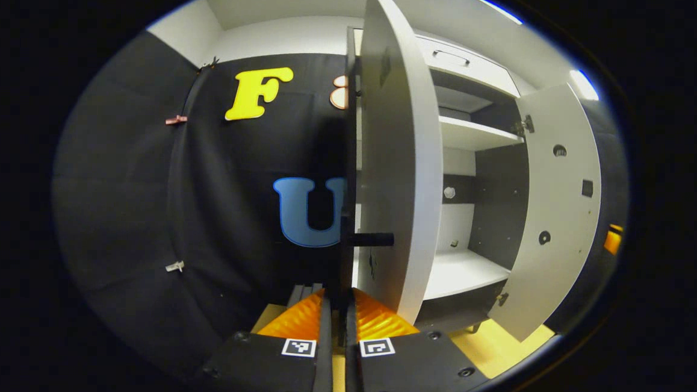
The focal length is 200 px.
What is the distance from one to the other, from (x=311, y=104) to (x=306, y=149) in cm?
23.3

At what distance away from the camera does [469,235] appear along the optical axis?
0.696m

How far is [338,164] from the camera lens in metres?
0.762

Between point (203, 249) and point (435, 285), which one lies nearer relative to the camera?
point (435, 285)

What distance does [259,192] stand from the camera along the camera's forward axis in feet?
2.355

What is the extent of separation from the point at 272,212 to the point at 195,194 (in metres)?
0.374

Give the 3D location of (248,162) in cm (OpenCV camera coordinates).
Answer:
(-40.3, -15.6, 70.0)

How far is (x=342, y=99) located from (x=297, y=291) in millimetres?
872

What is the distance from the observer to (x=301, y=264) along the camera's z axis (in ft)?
2.518

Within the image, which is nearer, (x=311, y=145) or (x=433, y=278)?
(x=433, y=278)

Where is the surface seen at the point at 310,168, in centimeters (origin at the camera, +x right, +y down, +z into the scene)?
(-15.0, -12.5, 74.5)

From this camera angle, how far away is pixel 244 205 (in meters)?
0.709

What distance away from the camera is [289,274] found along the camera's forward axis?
0.761m

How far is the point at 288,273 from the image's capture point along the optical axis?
2.493 ft

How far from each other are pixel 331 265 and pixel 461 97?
2.982 feet

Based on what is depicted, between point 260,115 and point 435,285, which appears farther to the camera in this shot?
point 260,115

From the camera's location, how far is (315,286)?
589 millimetres

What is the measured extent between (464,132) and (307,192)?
23.78 inches

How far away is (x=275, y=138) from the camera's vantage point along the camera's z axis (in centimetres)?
71.3

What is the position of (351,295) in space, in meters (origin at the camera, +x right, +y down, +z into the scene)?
(0.003, 0.076, 0.113)

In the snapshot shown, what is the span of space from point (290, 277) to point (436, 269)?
0.606 m
